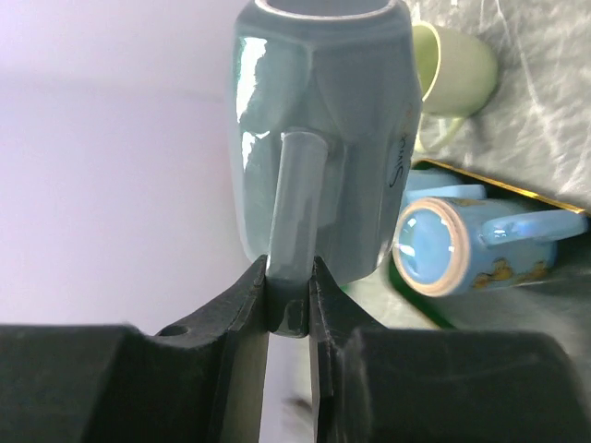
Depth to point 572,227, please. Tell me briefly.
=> From where the picture was taken, point 572,227 is about 26.1 cm away.
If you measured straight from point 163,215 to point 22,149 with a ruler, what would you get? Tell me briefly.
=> The 3D distance between point 163,215 and point 22,149 comes to 28.1 cm.
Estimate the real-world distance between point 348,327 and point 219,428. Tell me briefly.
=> Measured point to point, point 348,327 and point 219,428 are 3.1 cm apart.
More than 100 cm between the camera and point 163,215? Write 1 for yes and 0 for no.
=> 0
